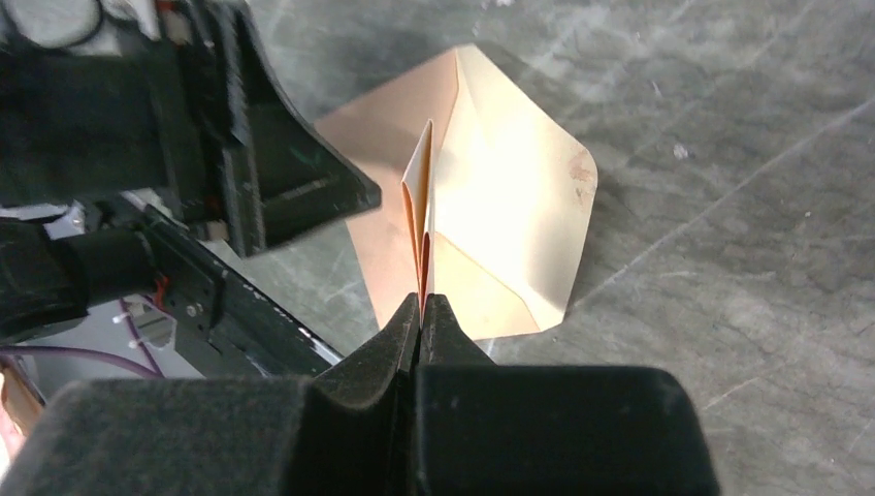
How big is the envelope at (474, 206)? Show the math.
Actual size ≈ 16.2 cm
Endpoints: (428, 61), (515, 334)
Apparent size = √((515 − 428)² + (334 − 61)²) = 287 px
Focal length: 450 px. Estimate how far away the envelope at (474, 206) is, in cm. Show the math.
Depth = focal length × actual size ÷ apparent size = 450 × 16.2 ÷ 287 = 25.4 cm
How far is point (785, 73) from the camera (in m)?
0.177
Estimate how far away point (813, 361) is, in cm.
19.5
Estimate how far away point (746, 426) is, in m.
0.213
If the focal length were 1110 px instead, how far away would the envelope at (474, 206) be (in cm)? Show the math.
Depth = focal length × actual size ÷ apparent size = 1110 × 16.2 ÷ 287 = 62.7 cm
